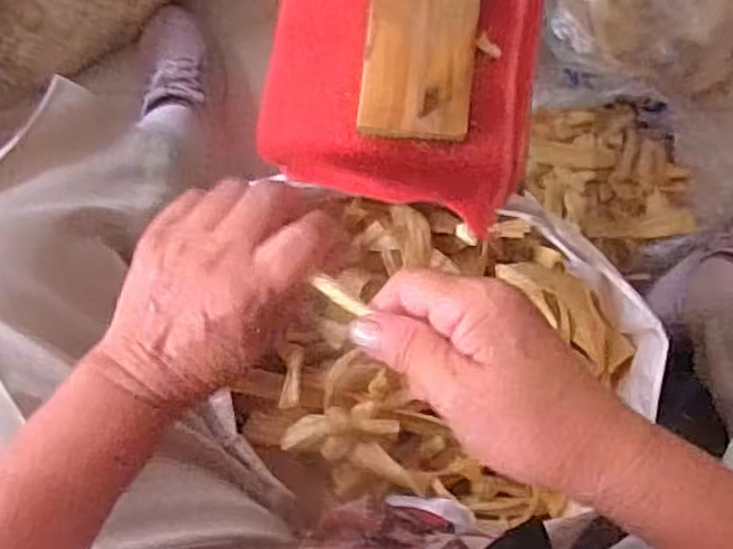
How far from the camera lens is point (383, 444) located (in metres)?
0.543

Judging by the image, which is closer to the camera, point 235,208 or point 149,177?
point 235,208

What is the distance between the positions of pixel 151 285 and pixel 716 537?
10.28 inches

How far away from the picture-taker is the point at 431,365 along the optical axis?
0.296 meters

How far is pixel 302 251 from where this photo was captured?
342 mm

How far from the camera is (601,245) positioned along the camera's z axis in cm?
77.6

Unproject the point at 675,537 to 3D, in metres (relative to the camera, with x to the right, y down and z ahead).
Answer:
(0.113, 0.096, 0.277)

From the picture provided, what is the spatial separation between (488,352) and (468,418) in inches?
1.03

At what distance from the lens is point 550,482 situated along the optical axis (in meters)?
0.279

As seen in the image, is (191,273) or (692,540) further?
(191,273)

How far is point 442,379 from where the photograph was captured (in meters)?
0.292

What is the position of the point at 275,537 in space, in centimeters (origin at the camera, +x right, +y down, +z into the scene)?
(-5.7, 16.4, 47.6)

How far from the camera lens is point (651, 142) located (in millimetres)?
770

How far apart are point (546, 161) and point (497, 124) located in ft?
1.261

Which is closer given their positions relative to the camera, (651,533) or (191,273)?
(651,533)

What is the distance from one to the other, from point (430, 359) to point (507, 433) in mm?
41

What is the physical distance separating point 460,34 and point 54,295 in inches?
10.94

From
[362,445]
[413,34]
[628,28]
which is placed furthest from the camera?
[628,28]

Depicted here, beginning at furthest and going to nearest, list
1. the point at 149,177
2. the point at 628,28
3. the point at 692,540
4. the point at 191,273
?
the point at 628,28, the point at 149,177, the point at 191,273, the point at 692,540

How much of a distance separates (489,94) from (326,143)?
95 mm

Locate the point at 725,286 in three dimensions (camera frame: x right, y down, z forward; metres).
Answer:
(0.350, 0.012, 0.734)

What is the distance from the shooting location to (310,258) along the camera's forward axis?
1.130 ft

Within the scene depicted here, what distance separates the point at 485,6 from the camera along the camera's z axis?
424mm
